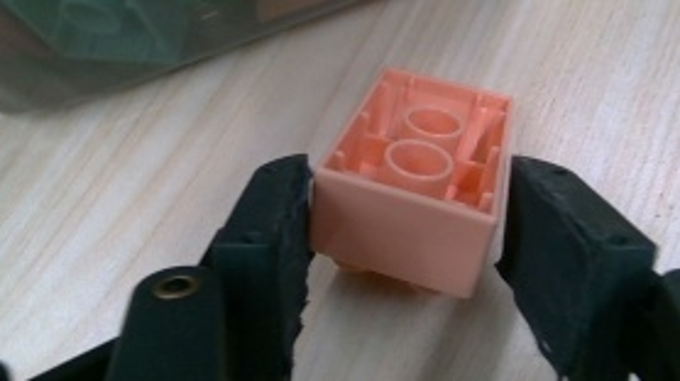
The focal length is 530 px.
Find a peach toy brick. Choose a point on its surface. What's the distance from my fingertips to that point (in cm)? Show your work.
Where the fingertips would meet: pixel (409, 209), depth ≈ 11.4 cm
Peach toy brick: pixel (409, 177), depth ≈ 8.6 cm
Ahead = object depth - fingertip depth = 8.6 - 11.4 = -2.8 cm
Right of the fingertips ≈ -0.2 cm
Down from the fingertips ≈ -0.7 cm
Distance = sqrt(ahead^2 + right^2 + down^2) = sqrt((-2.8)^2 + (-0.2)^2 + (-0.7)^2) = 2.9 cm
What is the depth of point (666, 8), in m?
0.138
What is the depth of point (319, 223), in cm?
9.0
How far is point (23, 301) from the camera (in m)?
0.123
